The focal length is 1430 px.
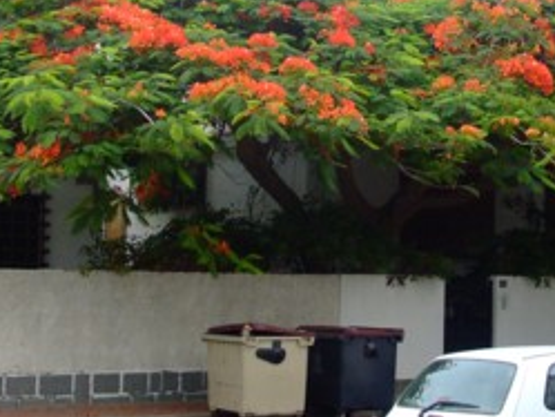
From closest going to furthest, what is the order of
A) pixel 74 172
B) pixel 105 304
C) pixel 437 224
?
pixel 74 172 → pixel 105 304 → pixel 437 224

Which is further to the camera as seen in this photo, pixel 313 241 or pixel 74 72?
pixel 313 241

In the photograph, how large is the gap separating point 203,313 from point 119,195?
311cm

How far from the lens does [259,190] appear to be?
77.0ft

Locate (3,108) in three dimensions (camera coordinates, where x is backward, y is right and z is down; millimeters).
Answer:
(-16417, -3149, -1154)

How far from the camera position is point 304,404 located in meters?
17.9

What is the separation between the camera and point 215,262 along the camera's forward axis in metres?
19.6

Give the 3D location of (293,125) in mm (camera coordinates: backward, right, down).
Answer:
(-16114, 177, -933)

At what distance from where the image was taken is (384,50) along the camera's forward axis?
18.5 meters

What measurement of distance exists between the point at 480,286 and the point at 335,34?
6501 millimetres

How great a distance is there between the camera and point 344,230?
2095 cm

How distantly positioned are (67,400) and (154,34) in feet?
16.4

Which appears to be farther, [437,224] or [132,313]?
[437,224]

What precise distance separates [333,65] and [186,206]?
5167 mm

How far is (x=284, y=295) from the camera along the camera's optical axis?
794 inches

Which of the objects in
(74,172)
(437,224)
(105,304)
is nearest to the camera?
(74,172)

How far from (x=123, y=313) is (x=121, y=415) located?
1756 millimetres

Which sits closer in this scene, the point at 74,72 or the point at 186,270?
the point at 74,72

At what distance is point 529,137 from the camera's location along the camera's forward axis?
59.5 feet

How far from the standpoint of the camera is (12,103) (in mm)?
14981

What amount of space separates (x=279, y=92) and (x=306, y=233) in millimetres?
5622

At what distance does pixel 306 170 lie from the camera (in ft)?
76.9

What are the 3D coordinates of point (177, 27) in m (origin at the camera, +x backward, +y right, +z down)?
(-17.02, -1.20, -2.16)
